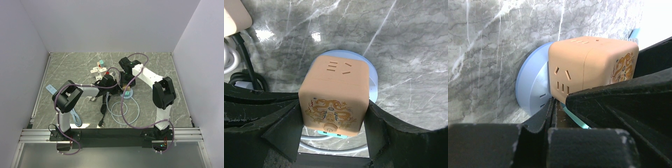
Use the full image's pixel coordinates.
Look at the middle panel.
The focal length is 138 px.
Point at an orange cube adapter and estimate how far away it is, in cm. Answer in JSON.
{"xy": [334, 94], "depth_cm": 10.5}
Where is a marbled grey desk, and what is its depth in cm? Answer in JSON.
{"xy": [405, 38], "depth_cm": 17.1}
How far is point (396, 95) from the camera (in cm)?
22.9
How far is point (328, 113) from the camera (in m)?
0.12
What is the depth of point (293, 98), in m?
0.15
